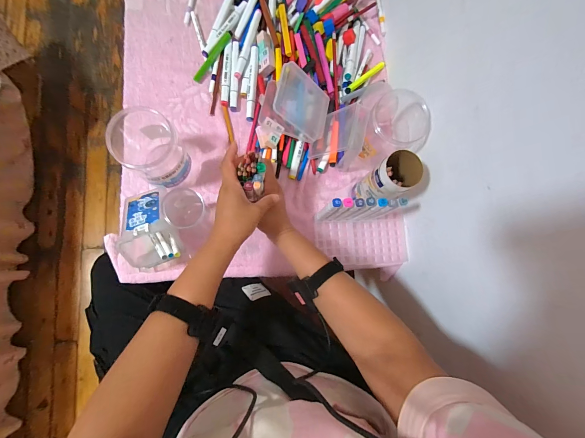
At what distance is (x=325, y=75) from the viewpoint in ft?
2.023

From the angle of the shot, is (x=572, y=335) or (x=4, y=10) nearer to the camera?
(x=572, y=335)

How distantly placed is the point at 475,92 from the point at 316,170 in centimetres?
29.8

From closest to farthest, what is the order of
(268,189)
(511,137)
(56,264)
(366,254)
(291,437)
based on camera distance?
(291,437), (511,137), (268,189), (366,254), (56,264)

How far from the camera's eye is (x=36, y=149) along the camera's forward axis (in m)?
1.090

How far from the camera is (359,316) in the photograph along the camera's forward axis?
395 millimetres

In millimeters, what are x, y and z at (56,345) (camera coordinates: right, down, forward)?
(-839, 452, 994)

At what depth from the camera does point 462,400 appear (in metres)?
0.255

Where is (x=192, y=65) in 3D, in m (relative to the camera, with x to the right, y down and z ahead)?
(-0.217, -0.333, 0.630)

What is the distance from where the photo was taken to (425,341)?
1.676 ft

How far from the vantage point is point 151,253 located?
19.32 inches

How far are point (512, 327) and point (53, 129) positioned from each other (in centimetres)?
159.2

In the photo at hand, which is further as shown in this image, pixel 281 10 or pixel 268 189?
pixel 281 10

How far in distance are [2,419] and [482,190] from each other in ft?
4.554

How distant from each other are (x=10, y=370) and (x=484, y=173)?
1337mm

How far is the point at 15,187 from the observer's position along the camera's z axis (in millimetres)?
941

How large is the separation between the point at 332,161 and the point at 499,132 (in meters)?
0.296

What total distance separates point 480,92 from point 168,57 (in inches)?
23.65

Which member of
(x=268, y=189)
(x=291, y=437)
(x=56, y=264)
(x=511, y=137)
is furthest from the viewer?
(x=56, y=264)

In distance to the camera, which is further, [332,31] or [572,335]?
[332,31]

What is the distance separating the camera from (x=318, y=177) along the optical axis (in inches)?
24.20

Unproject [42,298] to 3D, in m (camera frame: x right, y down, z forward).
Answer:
(-0.892, 0.287, 1.003)

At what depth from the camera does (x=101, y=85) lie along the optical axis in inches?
45.87
